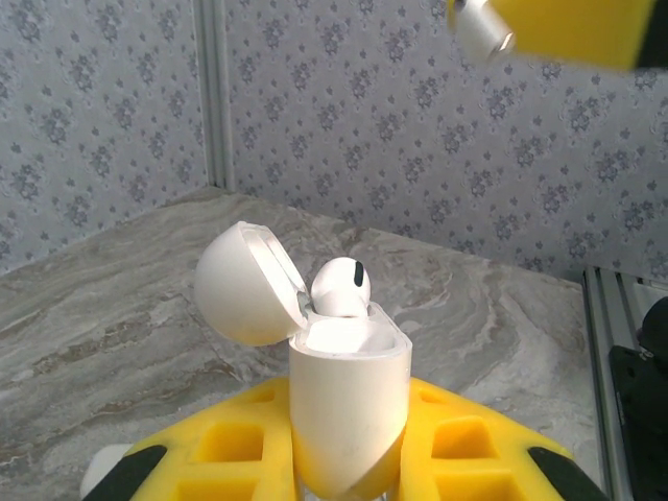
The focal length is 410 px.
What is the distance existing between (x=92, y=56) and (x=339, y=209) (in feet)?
1.552

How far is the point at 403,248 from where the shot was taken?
2.186 ft

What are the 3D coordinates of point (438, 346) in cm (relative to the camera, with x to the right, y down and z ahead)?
(11.5, 10.9, 47.0)

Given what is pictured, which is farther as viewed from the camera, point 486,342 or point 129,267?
point 129,267

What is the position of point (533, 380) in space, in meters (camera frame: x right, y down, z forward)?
(0.207, 0.138, 0.433)

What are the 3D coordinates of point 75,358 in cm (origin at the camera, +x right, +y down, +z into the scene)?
(-26.9, 11.0, 41.4)

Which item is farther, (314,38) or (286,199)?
(286,199)

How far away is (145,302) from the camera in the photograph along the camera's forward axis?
50.3 cm

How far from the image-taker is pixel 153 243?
0.628 m

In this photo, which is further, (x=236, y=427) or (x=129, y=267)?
(x=129, y=267)

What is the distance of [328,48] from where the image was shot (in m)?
0.697

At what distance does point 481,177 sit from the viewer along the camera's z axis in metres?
0.679

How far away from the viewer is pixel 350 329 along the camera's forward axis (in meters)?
0.076

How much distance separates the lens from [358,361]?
0.061 meters

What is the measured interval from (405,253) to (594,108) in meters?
0.339

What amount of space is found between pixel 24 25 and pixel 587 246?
85.1 centimetres

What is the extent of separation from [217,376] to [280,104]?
550mm

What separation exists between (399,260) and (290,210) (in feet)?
0.805

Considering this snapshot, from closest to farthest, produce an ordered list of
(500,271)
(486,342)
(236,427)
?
(236,427) < (486,342) < (500,271)

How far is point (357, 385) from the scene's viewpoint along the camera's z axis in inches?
2.42

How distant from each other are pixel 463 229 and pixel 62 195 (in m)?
0.647

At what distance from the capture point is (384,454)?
64 millimetres

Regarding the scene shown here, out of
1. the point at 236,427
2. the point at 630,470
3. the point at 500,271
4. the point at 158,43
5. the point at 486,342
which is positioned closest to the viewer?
the point at 236,427
